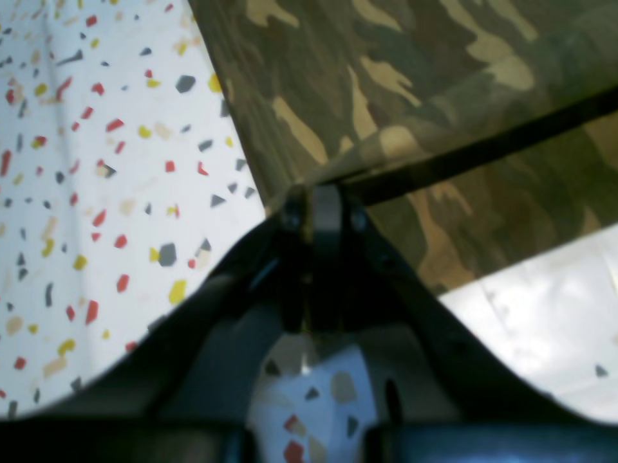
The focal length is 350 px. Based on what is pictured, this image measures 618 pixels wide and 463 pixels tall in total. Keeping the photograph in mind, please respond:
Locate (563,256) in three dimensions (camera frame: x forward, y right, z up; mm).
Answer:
(143, 107, -11)

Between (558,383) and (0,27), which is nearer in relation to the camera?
(558,383)

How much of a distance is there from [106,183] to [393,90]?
0.637 feet

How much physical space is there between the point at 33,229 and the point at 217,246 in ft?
0.51

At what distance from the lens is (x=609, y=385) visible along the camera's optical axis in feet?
0.42

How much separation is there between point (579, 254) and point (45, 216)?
1.051 feet

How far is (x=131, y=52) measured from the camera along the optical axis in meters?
0.26

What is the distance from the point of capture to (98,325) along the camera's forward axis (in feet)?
0.69

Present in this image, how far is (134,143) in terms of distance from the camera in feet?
0.78

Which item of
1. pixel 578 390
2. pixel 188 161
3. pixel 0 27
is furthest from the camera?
pixel 0 27

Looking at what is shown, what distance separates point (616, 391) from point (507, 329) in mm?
42

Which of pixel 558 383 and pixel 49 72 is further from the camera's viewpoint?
pixel 49 72

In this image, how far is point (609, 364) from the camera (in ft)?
0.43

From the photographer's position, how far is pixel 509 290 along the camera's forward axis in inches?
5.79

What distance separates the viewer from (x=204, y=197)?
0.696ft

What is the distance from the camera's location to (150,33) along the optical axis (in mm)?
260

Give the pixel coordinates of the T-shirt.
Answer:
(448, 96)

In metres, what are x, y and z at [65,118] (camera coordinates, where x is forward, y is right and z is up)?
(0.268, -0.183, 0.085)
